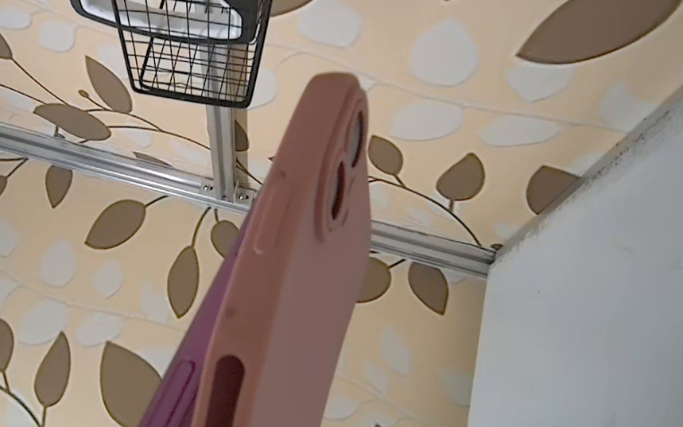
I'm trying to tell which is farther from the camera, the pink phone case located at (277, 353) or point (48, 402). That would be point (48, 402).
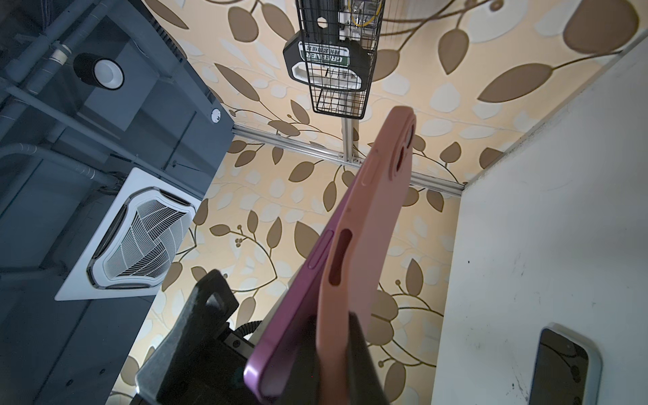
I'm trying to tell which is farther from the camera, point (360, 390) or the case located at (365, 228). That would be the case located at (365, 228).
